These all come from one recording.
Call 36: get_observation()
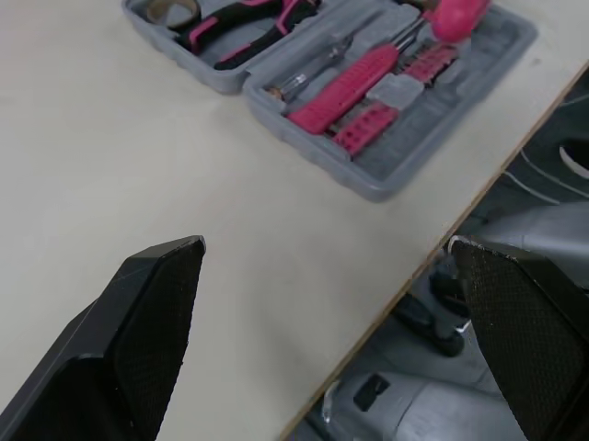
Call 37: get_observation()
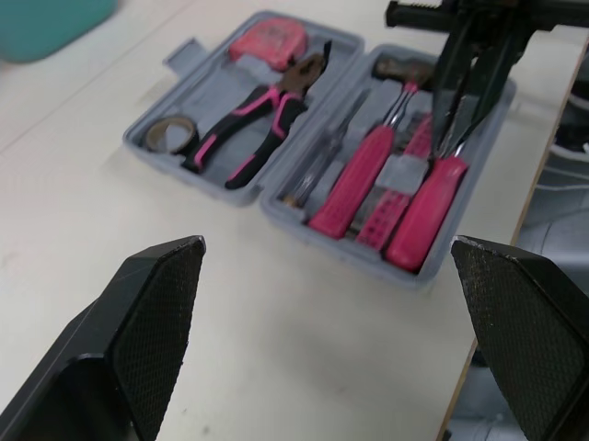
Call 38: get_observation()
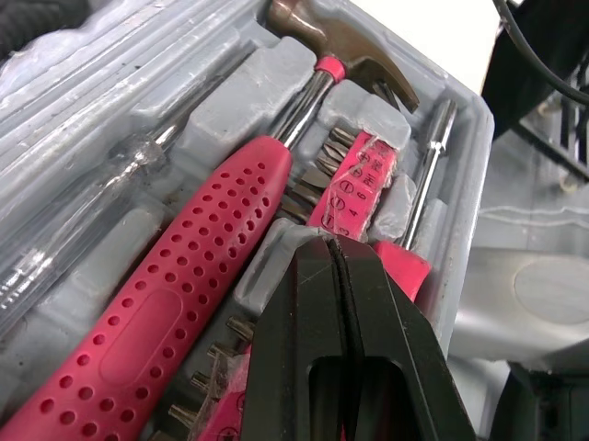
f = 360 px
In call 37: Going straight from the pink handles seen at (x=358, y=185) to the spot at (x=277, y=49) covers 15.8 cm.
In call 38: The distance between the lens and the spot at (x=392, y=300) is 6.6 cm.
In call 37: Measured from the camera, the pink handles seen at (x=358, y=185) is 24.3 cm away.
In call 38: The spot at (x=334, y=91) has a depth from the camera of 13.4 cm.
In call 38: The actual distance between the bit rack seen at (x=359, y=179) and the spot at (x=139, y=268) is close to 7.0 cm.
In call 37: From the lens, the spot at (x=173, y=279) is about 7.8 cm away.
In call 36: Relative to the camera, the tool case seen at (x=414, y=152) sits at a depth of 21.2 cm.
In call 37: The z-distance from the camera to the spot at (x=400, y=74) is 29.6 cm.
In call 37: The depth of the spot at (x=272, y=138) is 27.0 cm.
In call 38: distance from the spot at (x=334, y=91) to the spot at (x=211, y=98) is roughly 4.8 cm
